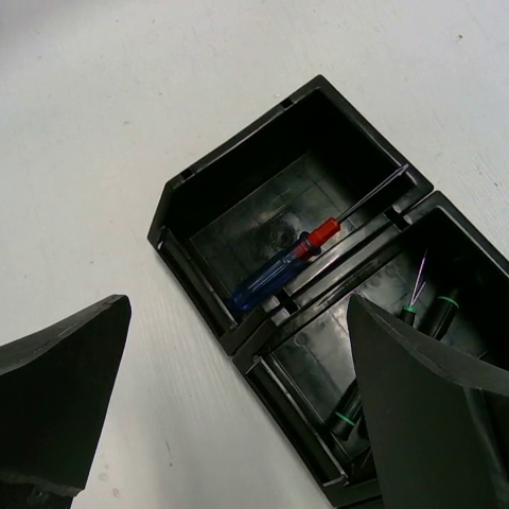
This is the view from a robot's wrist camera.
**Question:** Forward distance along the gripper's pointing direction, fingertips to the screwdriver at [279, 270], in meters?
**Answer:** 0.111 m

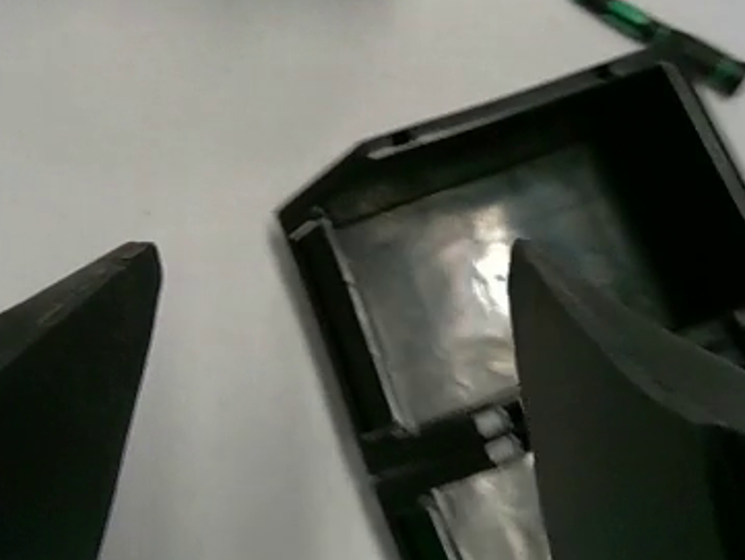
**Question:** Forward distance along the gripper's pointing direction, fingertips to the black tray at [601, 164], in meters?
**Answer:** 0.177 m

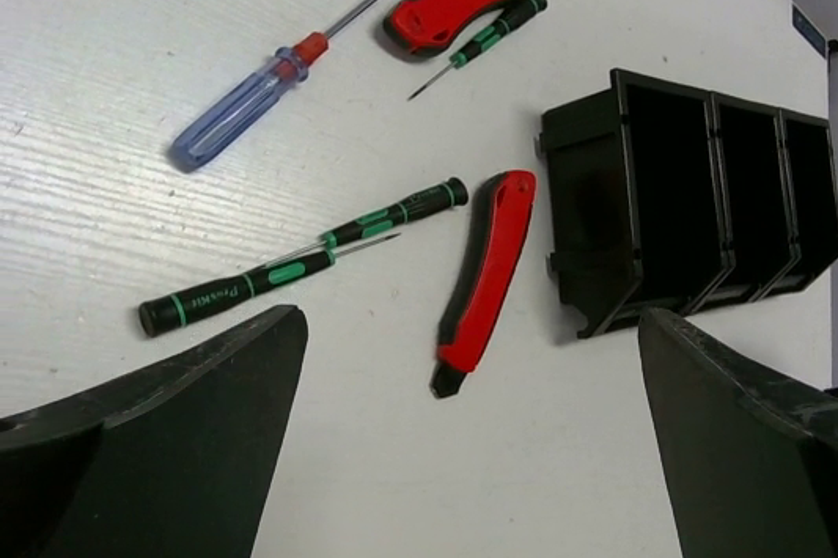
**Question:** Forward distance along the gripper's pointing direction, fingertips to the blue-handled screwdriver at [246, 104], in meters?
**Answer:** 0.169 m

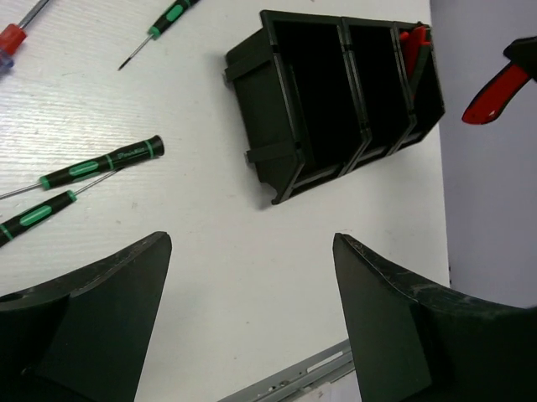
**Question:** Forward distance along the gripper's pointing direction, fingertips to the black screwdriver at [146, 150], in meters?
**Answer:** 0.132 m

